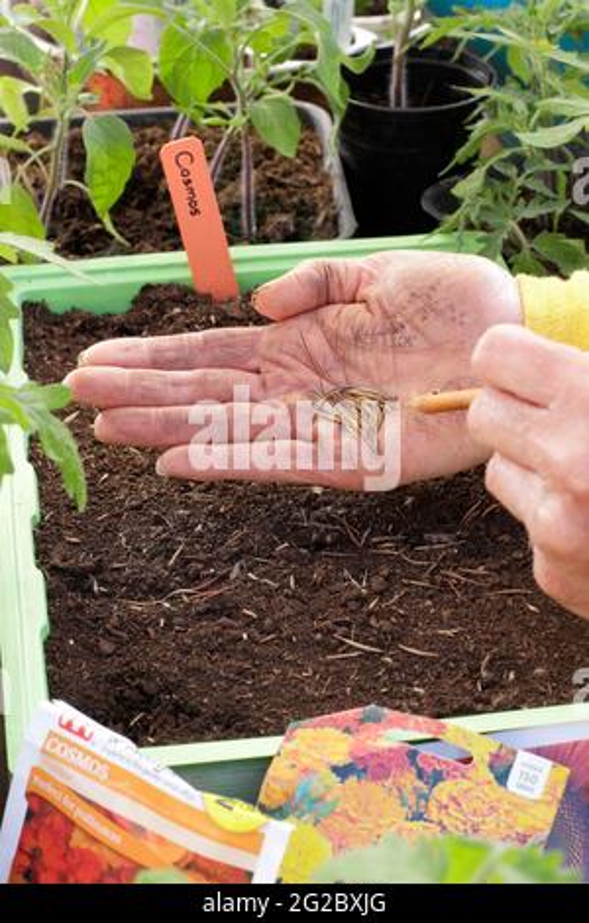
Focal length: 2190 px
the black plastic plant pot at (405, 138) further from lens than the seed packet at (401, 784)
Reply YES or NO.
YES.
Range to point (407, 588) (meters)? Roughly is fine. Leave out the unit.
0.97
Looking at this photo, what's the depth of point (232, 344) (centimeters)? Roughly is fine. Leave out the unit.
104
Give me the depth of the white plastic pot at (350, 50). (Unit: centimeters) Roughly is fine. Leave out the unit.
129
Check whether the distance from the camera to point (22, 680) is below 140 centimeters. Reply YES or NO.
YES.
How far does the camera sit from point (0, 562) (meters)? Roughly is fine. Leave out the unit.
0.94
